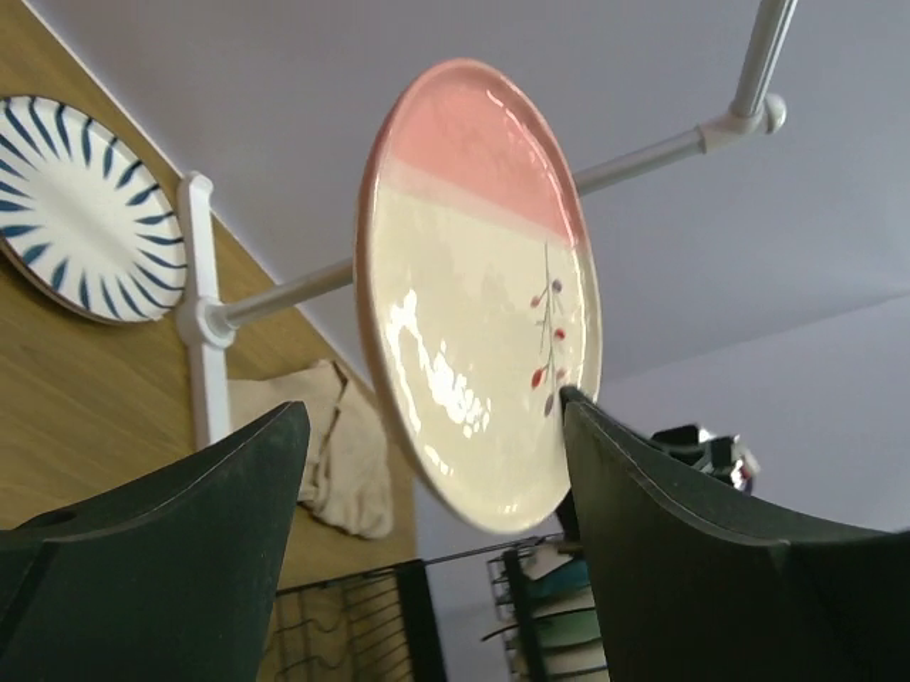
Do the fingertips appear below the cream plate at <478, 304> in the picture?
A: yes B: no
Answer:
A
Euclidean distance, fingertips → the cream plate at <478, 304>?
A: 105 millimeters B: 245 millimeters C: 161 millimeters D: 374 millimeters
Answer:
A
